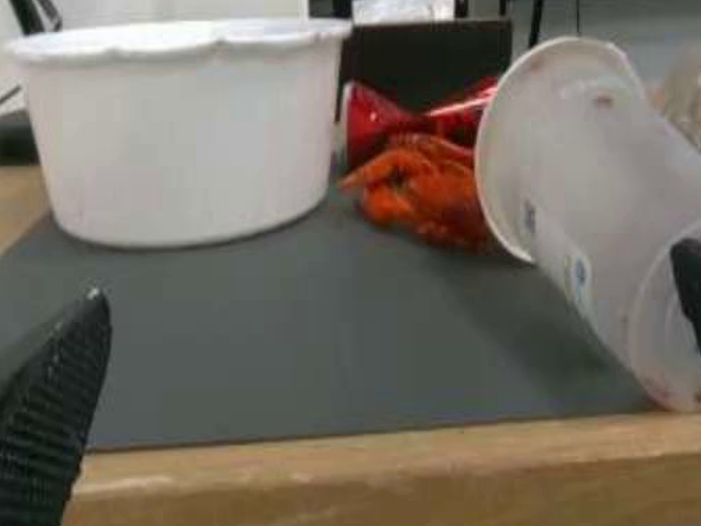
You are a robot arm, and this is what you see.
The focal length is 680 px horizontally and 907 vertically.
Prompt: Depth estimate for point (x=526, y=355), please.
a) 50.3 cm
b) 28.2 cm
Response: b)

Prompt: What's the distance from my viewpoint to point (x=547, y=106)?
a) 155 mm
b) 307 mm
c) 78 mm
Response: b)

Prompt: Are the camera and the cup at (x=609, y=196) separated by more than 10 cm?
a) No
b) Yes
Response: b)

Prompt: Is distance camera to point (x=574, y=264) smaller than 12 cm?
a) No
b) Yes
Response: a)

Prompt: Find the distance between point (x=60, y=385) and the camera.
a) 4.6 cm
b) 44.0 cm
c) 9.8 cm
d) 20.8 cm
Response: c)

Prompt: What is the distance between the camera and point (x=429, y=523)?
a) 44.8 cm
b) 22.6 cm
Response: b)

